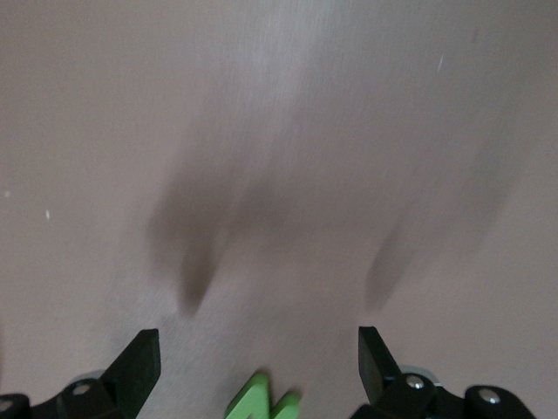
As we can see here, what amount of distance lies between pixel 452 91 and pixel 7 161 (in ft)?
0.678

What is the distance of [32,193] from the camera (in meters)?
0.159

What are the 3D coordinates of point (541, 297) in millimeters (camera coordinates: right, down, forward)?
(131, 43, 168)

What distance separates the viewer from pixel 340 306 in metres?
0.168

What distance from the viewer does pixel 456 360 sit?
0.174 metres

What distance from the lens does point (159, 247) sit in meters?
0.163

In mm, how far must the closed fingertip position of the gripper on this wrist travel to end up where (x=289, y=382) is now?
36

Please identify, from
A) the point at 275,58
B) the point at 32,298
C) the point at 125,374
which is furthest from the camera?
the point at 32,298

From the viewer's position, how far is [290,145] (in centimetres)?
15.4

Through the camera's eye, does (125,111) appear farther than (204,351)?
No

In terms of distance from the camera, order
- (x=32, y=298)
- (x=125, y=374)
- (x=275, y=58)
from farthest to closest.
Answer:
(x=32, y=298) → (x=275, y=58) → (x=125, y=374)

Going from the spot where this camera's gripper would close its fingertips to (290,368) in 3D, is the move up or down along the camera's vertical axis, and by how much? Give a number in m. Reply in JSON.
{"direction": "down", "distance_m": 0.022}

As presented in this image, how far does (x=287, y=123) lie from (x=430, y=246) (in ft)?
0.296

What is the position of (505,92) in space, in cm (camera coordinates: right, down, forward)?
(10.1, -5.3, 15.0)

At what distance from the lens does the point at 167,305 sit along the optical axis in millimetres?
168

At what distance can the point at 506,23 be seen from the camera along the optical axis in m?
0.145

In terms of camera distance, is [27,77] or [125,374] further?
[27,77]

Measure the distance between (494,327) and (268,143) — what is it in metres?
0.147

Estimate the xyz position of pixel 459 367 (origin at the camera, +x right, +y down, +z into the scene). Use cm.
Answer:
(9.3, 8.1, 17.4)

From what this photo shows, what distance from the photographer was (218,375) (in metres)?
0.175

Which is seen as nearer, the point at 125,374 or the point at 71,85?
the point at 125,374

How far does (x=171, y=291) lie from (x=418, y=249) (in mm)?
123

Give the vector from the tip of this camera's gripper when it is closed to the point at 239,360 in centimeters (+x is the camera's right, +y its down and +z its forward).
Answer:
(-1.1, 1.7, 1.0)

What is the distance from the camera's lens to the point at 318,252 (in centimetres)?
16.3

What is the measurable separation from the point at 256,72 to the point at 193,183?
0.188 ft

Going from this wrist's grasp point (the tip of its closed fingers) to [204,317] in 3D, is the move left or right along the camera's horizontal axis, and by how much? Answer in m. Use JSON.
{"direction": "left", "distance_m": 0.028}

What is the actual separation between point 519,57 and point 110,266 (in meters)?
0.212
